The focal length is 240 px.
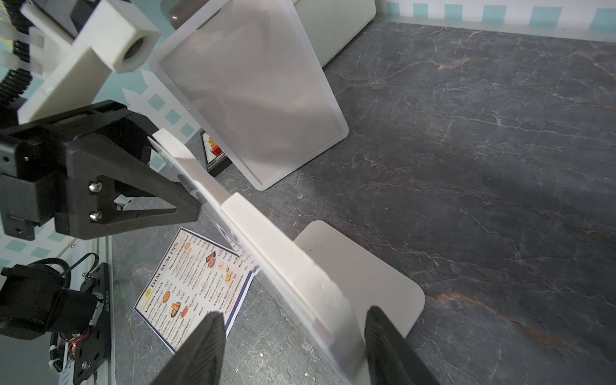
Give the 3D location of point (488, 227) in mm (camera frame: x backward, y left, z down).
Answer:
(-245, -170, 31)

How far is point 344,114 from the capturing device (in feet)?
1.321

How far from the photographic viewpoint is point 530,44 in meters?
0.320

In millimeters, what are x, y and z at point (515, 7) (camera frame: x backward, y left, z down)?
(-356, -282, -236)

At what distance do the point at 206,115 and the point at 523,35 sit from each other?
1.362ft

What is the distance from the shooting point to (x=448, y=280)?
0.779 ft

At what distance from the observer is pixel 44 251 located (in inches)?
23.28

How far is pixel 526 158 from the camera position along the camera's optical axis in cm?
26.1

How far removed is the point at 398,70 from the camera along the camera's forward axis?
0.398 m

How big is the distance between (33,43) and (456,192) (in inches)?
14.23

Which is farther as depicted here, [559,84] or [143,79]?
[143,79]

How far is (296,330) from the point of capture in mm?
271

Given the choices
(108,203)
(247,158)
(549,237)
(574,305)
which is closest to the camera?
(108,203)

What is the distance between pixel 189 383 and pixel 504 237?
0.271 m

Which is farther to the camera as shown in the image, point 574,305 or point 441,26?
point 441,26

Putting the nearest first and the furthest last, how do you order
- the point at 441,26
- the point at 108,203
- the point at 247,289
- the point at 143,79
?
the point at 108,203 → the point at 247,289 → the point at 441,26 → the point at 143,79

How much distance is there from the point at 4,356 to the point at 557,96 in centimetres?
105.6

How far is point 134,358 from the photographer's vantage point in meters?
0.345

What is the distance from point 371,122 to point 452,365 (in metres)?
0.281

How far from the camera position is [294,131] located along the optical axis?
13.69 inches

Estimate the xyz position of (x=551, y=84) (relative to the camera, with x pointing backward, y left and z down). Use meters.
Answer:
(-0.285, -0.263, -0.109)

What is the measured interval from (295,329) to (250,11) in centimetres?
32.6

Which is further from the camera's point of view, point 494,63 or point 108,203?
point 494,63
